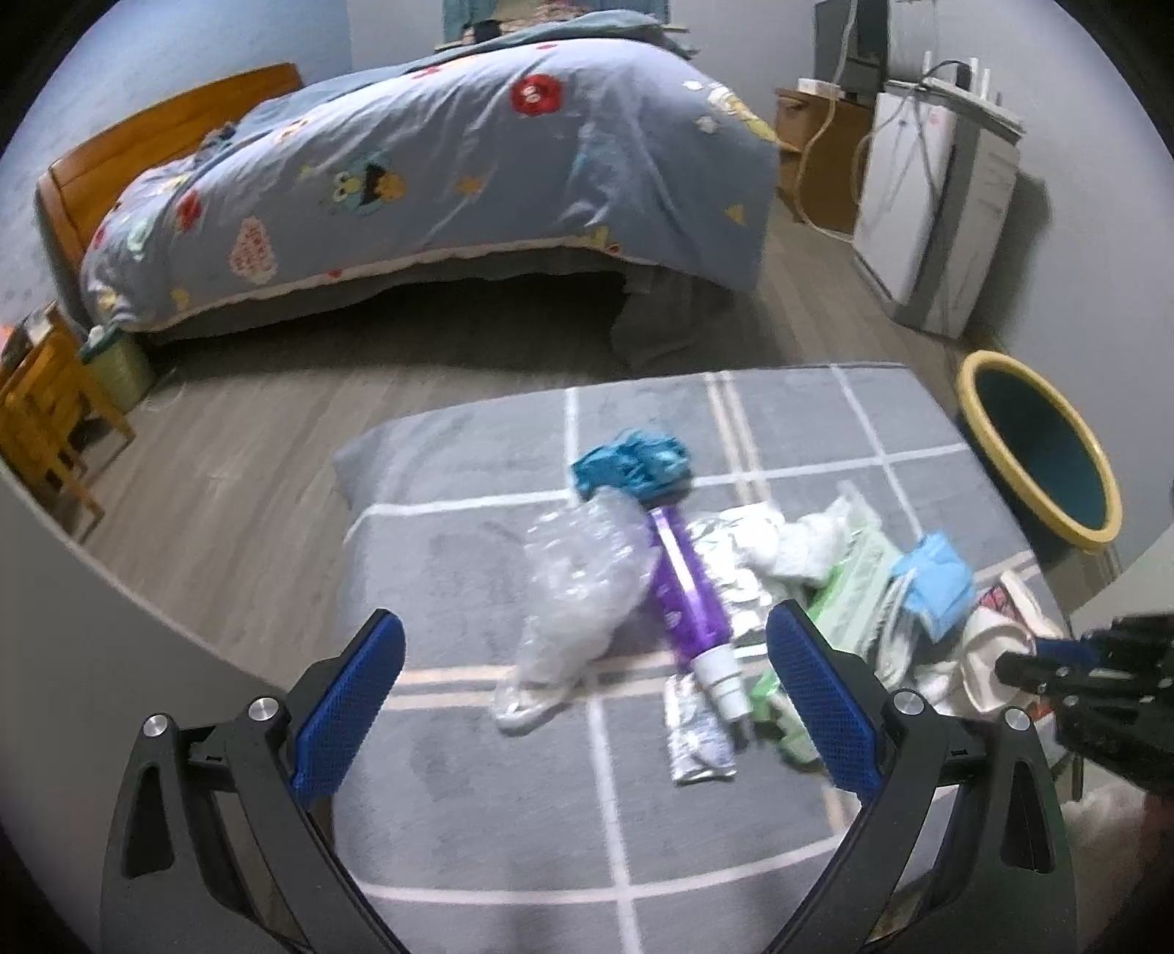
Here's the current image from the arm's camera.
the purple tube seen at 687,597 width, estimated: 3.1 centimeters
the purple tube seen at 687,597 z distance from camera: 22.6 centimeters
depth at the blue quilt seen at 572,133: 49.2 centimeters
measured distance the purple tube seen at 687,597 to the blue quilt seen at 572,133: 61.4 centimeters
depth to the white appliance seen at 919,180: 61.7 centimeters
